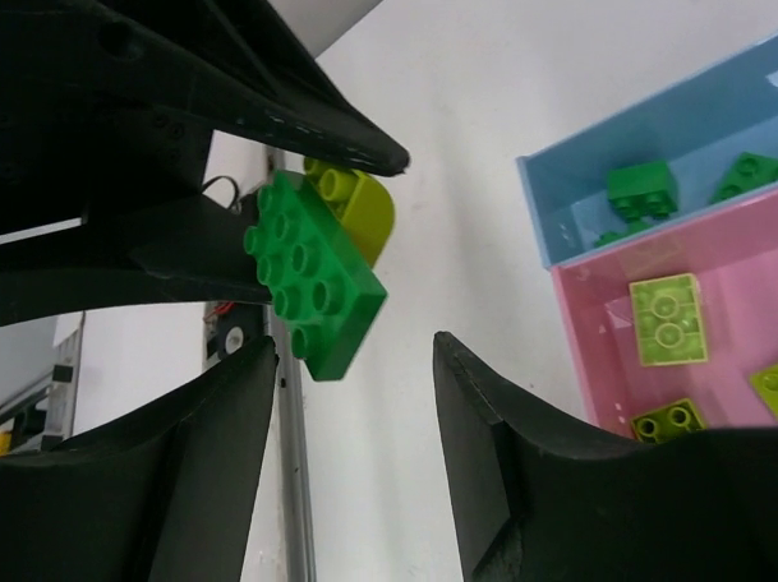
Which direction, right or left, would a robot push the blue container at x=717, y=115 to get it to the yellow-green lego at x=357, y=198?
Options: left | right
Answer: left
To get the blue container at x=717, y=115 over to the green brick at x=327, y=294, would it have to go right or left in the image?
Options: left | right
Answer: left
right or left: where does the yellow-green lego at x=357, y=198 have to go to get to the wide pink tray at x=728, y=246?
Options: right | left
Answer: right
